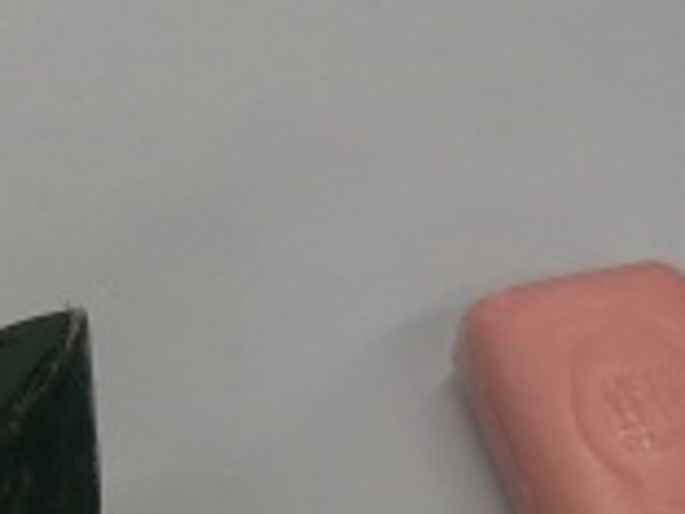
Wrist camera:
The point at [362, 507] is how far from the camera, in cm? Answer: 19.7 centimetres or so.
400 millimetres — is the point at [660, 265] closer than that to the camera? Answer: yes
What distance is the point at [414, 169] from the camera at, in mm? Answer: It's 262 millimetres away.
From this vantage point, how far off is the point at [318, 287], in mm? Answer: 233 millimetres, roughly.
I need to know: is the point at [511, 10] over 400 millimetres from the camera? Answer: no
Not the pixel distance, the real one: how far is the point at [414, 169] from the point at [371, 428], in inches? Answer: Best guess: 3.2 inches.
